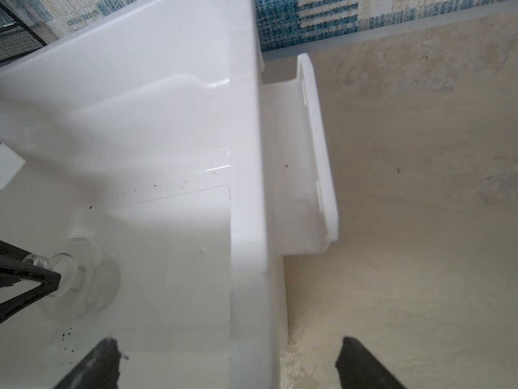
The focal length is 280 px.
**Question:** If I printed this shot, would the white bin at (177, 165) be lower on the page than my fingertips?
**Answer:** no

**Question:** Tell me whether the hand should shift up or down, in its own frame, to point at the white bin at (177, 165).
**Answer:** down

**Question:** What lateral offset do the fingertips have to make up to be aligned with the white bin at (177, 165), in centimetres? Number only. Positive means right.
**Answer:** -5.6

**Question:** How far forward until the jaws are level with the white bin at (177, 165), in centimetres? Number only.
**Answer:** 24.3

